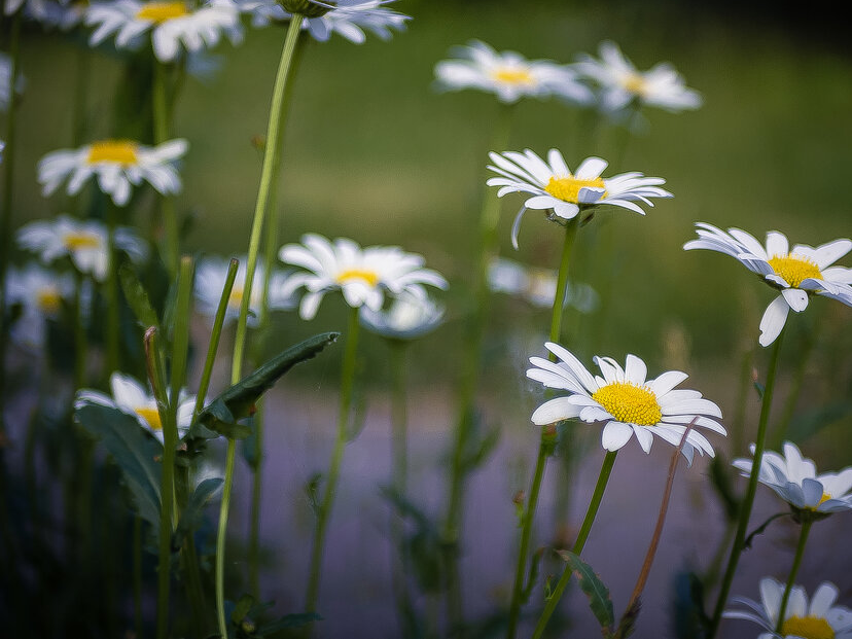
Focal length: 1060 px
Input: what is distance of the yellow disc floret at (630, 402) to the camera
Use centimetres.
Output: 24.7 cm
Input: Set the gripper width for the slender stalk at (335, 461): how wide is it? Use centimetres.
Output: 0.3 cm
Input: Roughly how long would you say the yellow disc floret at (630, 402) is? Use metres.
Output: 0.017 m
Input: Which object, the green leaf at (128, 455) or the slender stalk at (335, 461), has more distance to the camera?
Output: the slender stalk
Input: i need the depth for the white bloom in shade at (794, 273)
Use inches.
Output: 10.1 in
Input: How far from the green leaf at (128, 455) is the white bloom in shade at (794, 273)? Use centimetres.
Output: 17.2 cm
